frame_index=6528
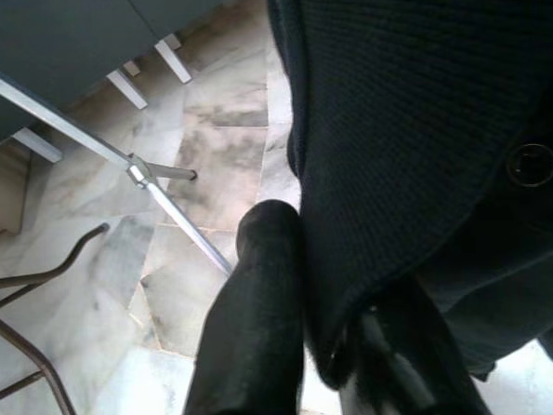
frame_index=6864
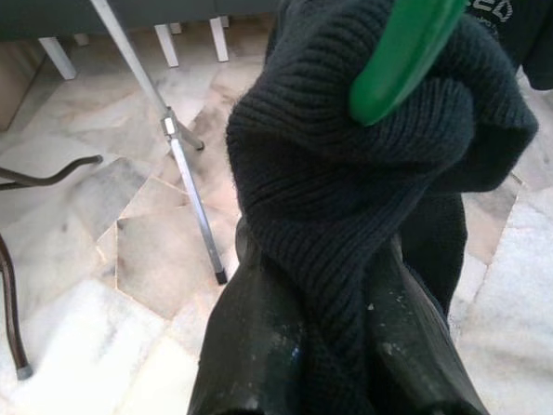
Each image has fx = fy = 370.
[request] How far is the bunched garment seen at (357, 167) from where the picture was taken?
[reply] The camera is 2 inches from the bunched garment seen at (357, 167).
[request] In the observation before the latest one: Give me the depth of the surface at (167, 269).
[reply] It's about 38 inches away.
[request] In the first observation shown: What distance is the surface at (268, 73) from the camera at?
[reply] 46 inches, roughly.
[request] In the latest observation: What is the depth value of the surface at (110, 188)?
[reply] The depth is 42 inches.
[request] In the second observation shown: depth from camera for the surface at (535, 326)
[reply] The camera is 31 inches from the surface at (535, 326).
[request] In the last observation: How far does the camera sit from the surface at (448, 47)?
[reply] It's 3 inches away.
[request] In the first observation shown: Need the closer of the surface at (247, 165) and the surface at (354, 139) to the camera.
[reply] The closer one is the surface at (354, 139).
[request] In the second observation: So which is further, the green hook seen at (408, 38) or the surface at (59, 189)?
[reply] The surface at (59, 189) is further away.
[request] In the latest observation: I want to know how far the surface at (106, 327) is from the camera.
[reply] Looks like 33 inches.
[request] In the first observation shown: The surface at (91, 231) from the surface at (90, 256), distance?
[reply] Best guess: 4 inches.
